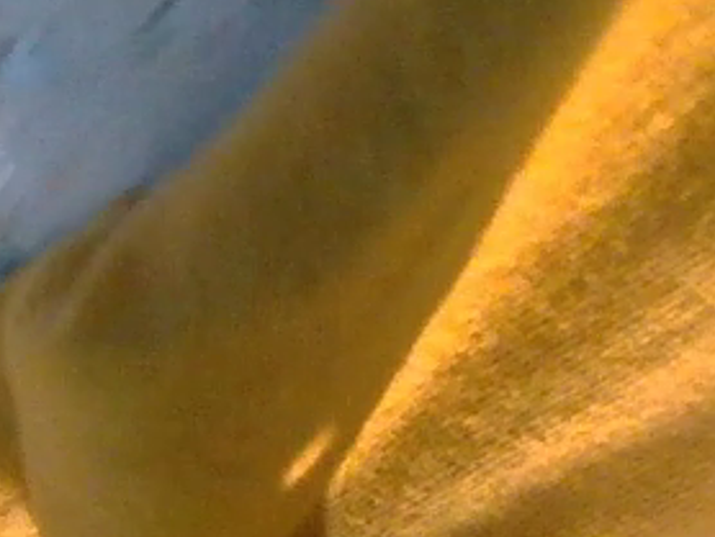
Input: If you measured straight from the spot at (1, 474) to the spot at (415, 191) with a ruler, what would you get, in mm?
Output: The distance is about 42 millimeters.
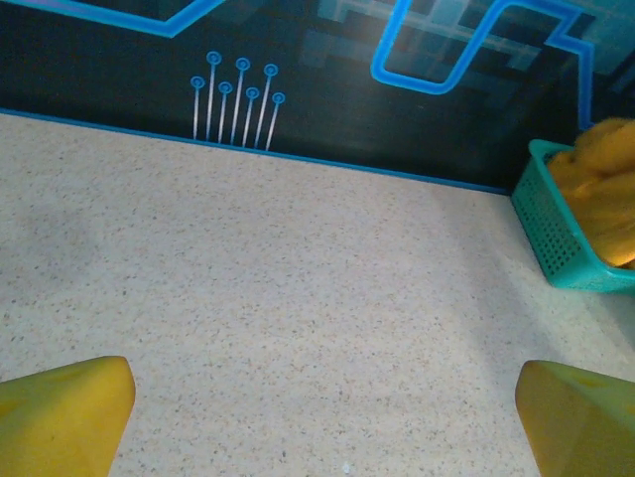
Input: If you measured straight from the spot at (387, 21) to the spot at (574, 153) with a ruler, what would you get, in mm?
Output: The distance is about 355 millimeters.
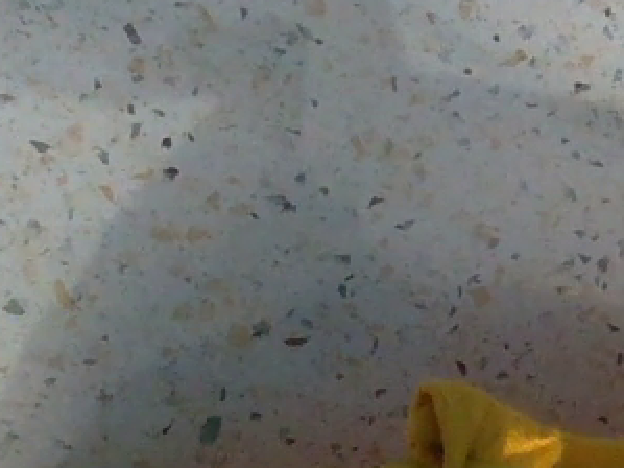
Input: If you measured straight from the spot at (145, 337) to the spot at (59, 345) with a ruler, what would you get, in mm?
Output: The distance is about 13 millimeters.
